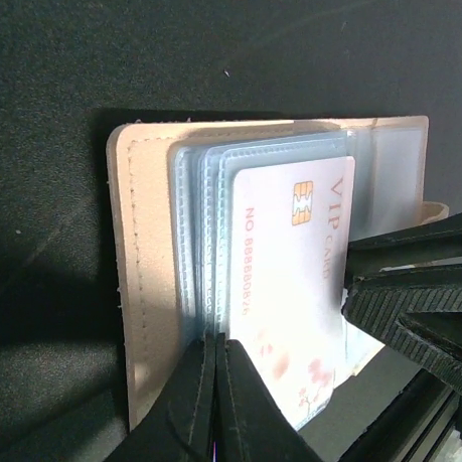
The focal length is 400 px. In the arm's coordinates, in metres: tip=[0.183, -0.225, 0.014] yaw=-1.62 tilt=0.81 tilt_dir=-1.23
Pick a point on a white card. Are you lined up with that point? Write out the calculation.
White card: pixel (290, 209)
Spot straight below the gripper: (189, 346)
Offset right in the image: about 0.022 m
Offset up in the image: about 0.035 m
Image right, in the arm's axes = (cos(yaw), sin(yaw)) = (cos(-1.62), sin(-1.62)) = (-0.049, -0.999)
Image up, in the arm's axes = (-sin(yaw), cos(yaw)) = (0.999, -0.049)
Move = offset right * image right + offset up * image up = 0.022 * (-0.049, -0.999) + 0.035 * (0.999, -0.049) = (0.034, -0.024) m
New position = tip + move = (0.183, -0.225) + (0.034, -0.024) = (0.217, -0.249) m
Distance to move = sqrt(0.034^2 + (-0.024)^2) = 0.042 m
Lined up (within 0.02 m)? 0.042 >= 0.02, so no
